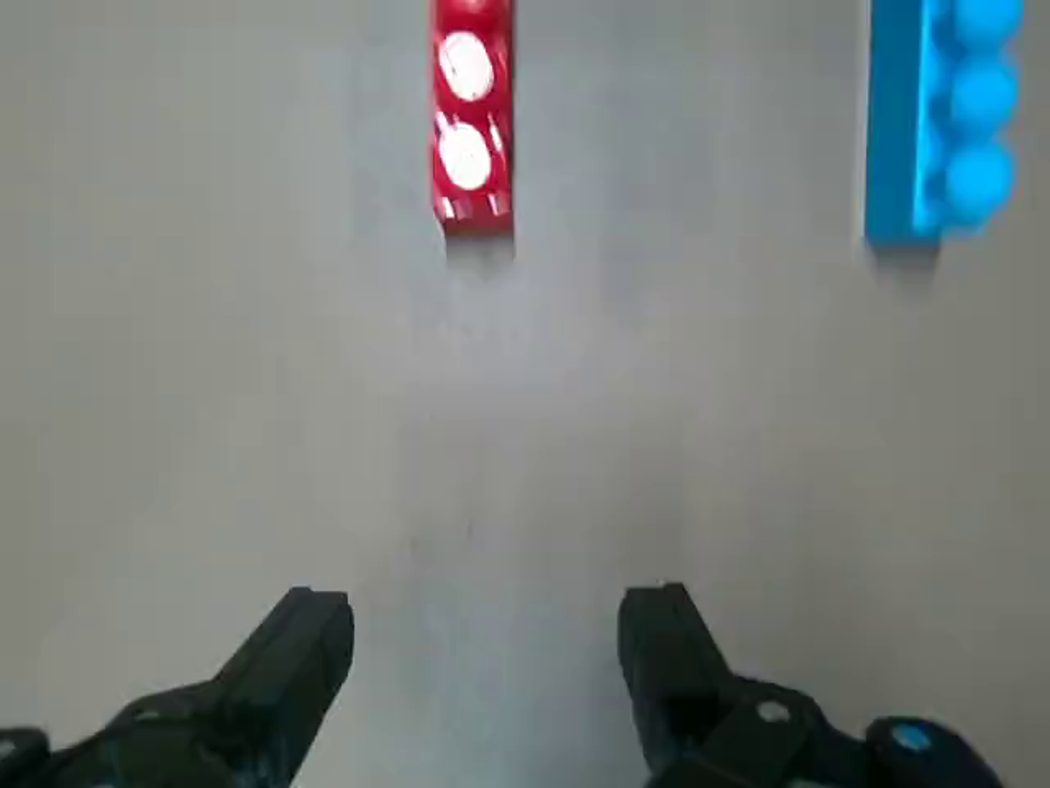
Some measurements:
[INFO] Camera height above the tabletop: 12 in
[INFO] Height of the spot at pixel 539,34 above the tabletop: 0 in
